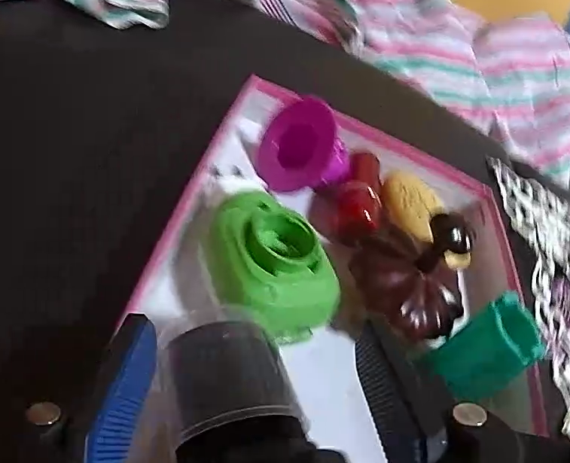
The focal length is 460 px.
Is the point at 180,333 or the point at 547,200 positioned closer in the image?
the point at 180,333

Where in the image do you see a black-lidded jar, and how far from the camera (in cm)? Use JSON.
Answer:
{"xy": [236, 413], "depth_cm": 10.9}

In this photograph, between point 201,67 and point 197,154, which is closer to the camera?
point 197,154

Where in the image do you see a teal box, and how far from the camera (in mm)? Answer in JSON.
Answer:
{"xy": [484, 345], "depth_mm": 179}

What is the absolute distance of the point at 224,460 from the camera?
0.100m

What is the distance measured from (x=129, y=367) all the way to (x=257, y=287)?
73 millimetres

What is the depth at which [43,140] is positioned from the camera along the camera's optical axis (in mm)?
214

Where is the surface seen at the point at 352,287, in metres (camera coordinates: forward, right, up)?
(0.230, 0.034, -0.028)

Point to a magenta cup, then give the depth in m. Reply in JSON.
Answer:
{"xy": [300, 146], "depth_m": 0.247}

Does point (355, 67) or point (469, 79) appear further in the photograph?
point (469, 79)

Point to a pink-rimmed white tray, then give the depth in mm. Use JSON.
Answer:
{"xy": [190, 202], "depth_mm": 194}

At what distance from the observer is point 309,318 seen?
0.175 meters

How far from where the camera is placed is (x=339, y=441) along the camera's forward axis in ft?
0.564

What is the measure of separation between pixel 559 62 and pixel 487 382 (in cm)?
76.1

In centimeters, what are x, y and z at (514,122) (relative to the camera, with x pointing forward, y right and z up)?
(67.0, 37.4, 17.0)

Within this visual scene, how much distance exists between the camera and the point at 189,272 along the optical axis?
195 mm

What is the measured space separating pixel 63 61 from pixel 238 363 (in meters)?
0.241

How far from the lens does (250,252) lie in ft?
0.573

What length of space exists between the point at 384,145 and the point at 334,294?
0.144m

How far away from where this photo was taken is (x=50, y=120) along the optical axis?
0.742 ft

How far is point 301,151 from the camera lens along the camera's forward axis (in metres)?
0.245
